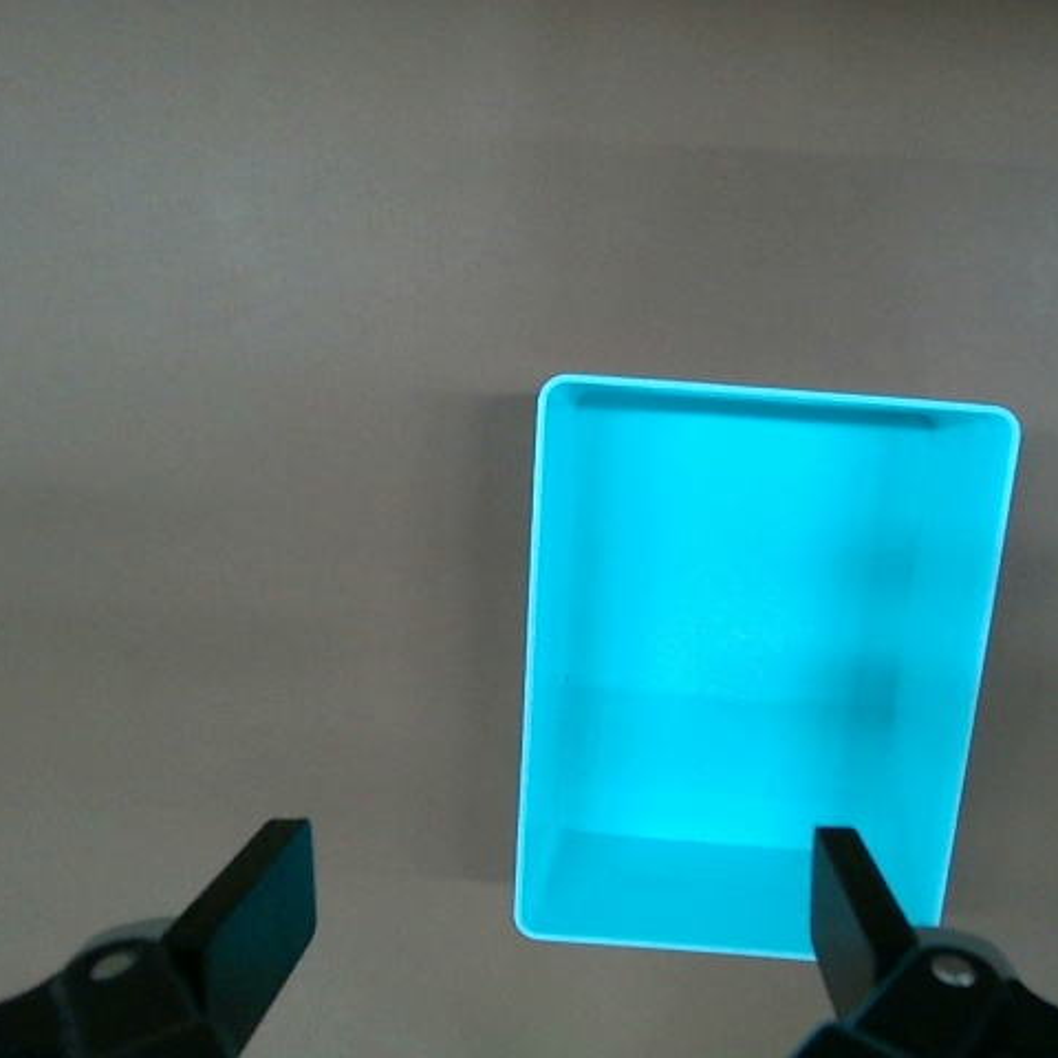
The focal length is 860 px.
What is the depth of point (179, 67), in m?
0.492
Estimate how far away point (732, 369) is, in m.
0.515
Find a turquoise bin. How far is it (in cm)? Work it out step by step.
Location: (554, 662)
Edges: (739, 954), (781, 391)
Span in pixels = √((781 - 739)² + (954 - 391)²) = 565 px
Physical span ≈ 32.4 cm
Distance from the camera = focal length · physical span / span in pixels = 860 · 32.4 / 565 = 49.3 cm
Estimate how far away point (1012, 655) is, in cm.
54.4
